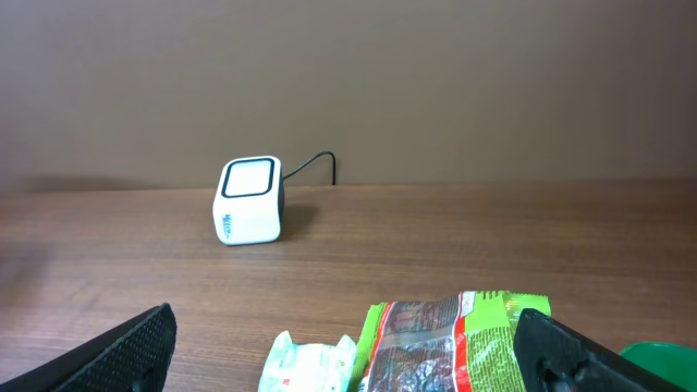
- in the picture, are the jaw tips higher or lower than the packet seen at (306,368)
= higher
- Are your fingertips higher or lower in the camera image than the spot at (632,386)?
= higher
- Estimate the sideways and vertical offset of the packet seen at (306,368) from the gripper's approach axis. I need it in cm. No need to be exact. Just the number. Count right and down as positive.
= (-3, 16)
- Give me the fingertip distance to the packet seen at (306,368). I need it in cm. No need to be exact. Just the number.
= 20
